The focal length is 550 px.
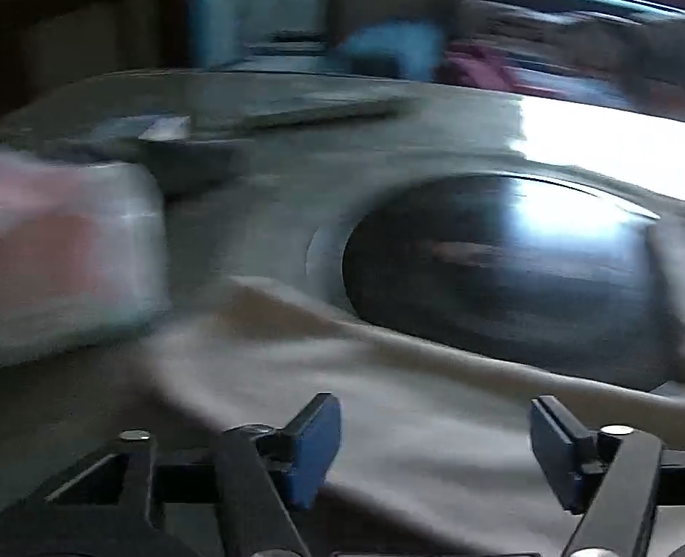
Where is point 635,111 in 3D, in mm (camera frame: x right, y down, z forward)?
(888, -523, 1458)

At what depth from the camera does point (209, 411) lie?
194 millimetres

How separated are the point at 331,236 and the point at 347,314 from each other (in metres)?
0.071

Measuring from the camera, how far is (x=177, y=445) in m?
0.190

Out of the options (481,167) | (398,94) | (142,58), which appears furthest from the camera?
(142,58)

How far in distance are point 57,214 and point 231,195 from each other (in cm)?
15.2

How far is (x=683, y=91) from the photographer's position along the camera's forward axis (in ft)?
4.900

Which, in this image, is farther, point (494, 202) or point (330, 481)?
point (494, 202)

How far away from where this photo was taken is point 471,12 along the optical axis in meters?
1.611

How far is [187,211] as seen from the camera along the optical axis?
13.37 inches

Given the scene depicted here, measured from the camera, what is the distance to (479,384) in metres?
0.211

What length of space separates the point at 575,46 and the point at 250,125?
150.4cm

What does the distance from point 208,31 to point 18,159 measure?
10.332 ft

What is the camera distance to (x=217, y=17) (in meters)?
2.985

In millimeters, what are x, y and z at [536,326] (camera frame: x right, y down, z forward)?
(92, 23, 249)

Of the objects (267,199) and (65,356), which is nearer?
(65,356)

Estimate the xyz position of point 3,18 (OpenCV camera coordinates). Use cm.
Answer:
(-154.9, -109.8, 186.3)

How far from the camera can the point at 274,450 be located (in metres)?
0.106

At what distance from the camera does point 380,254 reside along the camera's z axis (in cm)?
30.2

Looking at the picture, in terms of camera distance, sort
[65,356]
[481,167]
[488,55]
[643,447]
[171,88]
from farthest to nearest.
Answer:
[488,55], [171,88], [481,167], [65,356], [643,447]

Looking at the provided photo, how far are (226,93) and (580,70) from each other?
4.726 feet

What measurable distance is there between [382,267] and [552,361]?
104 millimetres

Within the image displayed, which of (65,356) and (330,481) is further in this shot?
(65,356)
